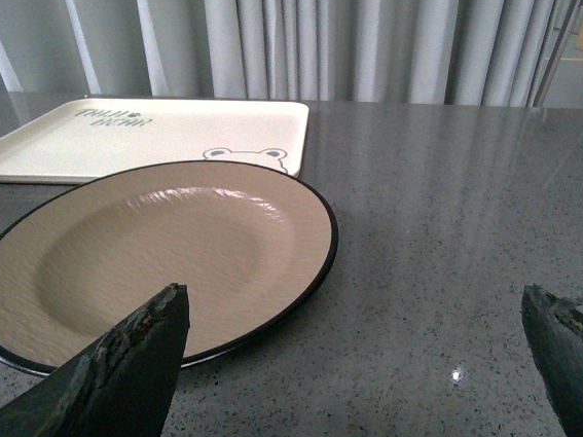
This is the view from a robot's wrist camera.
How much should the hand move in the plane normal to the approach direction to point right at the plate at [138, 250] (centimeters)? 14.0 centimetres to the left, 11.4 centimetres down.
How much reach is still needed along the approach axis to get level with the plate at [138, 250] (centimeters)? 17.2 centimetres.
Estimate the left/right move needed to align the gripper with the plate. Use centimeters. 14.0 centimetres to the left.
